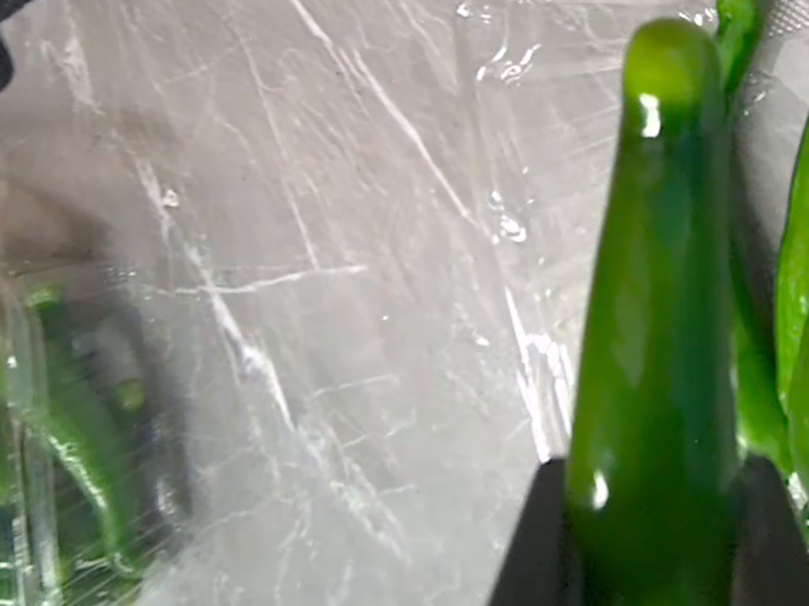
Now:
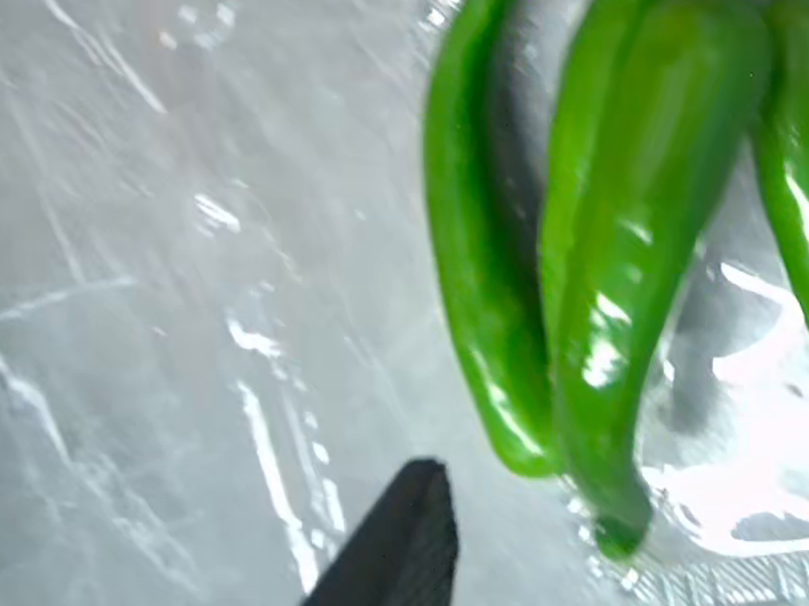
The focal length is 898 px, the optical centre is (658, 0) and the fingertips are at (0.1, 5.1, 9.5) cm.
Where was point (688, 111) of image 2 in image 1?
out of view
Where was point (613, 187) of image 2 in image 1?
out of view
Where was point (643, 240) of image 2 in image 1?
out of view
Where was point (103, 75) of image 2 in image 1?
[350, 84]
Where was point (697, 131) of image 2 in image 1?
out of view
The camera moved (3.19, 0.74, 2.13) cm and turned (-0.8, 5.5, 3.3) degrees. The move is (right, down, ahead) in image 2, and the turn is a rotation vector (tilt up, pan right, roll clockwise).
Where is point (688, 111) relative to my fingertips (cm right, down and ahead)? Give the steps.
Match in image 1: out of view, so can't triangulate
Estimated depth ≈ 14.6 cm
Right of the camera = (x - centre x) * depth / focal length = (688 - 658) * 14.6 / 898 = 0.5 cm
Down from the camera = (y - centre y) * depth / focal length = (111 - 0) * 14.6 / 898 = 1.8 cm
From the fingertips = (right, down, depth) - fingertips = (0.5, 1.8, 14.6) - (0.1, 5.1, 9.5) = (0.4, -3.3, 5.1) cm
Between the fingers? no
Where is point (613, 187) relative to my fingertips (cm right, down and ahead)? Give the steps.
Match in image 1: out of view, so can't triangulate
Estimated depth ≈ 15.0 cm
Right of the camera ≈ -0.8 cm
Down from the camera ≈ 2.9 cm
From the fingertips = (right, down, depth) - fingertips = (-0.8, 2.9, 15.0) - (0.1, 5.1, 9.5) = (-0.9, -2.2, 5.5) cm
Between the fingers? no
